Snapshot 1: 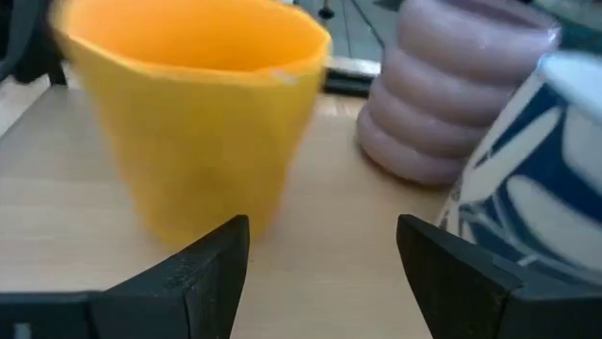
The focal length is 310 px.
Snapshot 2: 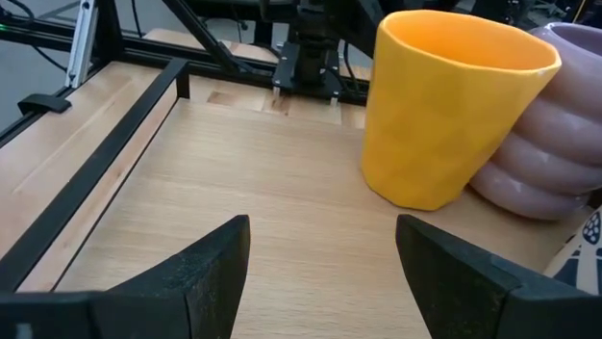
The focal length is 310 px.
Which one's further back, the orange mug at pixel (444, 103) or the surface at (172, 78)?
the surface at (172, 78)
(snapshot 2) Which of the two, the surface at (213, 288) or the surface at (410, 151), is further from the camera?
the surface at (410, 151)
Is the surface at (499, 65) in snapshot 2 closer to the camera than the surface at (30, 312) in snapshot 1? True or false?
false
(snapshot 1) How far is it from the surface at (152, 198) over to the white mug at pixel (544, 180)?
~13.7 cm
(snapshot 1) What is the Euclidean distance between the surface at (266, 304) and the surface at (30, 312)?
~11.7 cm
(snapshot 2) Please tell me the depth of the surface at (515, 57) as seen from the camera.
~18.0 cm
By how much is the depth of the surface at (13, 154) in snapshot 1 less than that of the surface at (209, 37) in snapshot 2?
36.9 cm
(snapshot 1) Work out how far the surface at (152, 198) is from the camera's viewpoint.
~12.2 cm
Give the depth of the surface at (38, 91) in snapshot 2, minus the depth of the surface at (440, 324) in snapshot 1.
39.3 cm
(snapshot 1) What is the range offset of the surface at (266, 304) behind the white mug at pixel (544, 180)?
~4.4 cm
